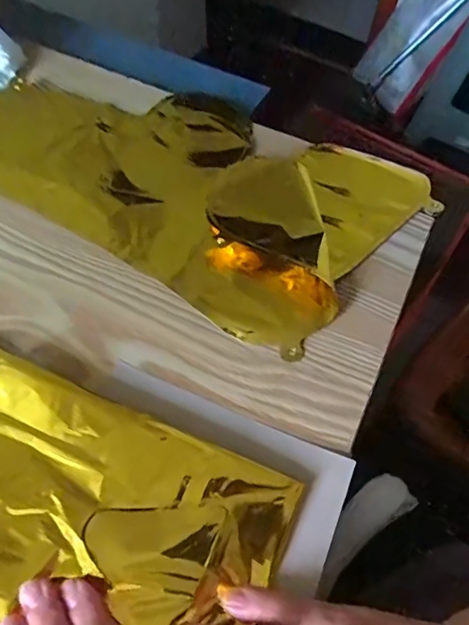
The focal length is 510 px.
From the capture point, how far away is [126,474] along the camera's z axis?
28.3 cm

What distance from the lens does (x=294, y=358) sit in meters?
0.347

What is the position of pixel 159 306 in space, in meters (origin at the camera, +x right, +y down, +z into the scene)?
(-0.054, -0.004, 0.363)

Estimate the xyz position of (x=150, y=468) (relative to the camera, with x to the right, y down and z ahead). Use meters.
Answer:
(-0.048, 0.089, 0.285)

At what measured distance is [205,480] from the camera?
11.18 inches

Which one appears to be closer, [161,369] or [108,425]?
[108,425]

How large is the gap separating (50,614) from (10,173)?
0.340 metres

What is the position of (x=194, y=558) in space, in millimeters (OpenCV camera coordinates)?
(-21, 130, 265)

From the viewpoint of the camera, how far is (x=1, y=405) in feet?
0.994

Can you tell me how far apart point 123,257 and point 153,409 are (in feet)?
0.430

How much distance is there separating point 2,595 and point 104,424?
97 mm

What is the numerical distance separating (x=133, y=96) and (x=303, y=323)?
1.042 feet

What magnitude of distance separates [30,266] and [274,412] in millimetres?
210

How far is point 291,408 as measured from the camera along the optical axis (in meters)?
0.325

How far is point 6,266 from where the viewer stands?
37.4cm

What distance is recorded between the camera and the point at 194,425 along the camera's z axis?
316 mm

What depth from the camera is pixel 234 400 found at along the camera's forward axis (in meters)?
0.326

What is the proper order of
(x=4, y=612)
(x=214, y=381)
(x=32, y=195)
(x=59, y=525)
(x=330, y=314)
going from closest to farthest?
1. (x=4, y=612)
2. (x=59, y=525)
3. (x=214, y=381)
4. (x=330, y=314)
5. (x=32, y=195)

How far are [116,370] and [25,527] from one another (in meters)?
0.106

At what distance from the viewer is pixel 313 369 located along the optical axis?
0.343m

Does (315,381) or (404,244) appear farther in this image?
(404,244)

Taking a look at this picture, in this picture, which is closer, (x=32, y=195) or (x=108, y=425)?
(x=108, y=425)

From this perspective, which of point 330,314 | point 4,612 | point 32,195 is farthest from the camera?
point 32,195
